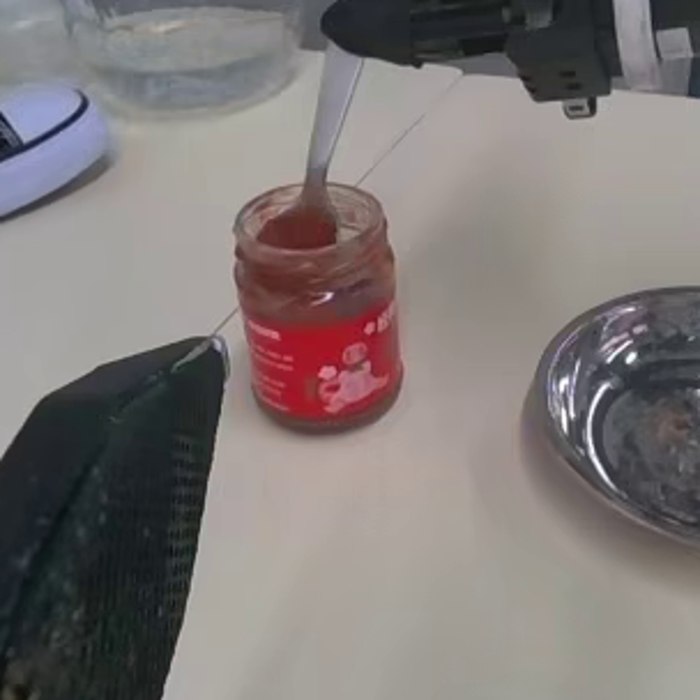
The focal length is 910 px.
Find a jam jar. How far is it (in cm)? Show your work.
Pixel: (318, 312)
Edges: (242, 313), (394, 303)
Apparent span = √((394 - 242)² + (313 - 303)²) = 152 px
True span ≈ 5.2 cm
Depth = focal length · true span / apparent span = 910 · 5.2 / 152 = 31.1 cm
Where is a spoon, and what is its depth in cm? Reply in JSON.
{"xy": [305, 226], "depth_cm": 31.2}
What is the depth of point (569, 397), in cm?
32.8
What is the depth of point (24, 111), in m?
0.476
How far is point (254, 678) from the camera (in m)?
0.251
